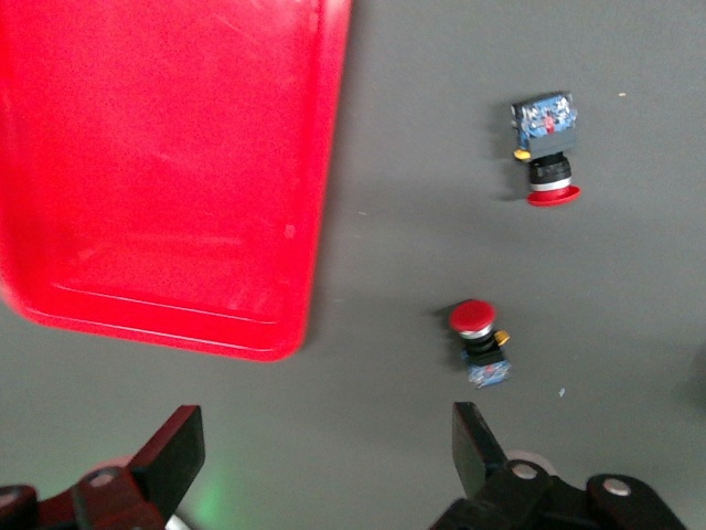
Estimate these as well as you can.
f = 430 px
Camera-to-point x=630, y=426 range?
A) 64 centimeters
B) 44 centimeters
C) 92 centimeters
B)
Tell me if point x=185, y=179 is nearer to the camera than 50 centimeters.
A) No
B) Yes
B)
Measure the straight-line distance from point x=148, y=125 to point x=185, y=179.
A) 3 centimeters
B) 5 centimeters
B)
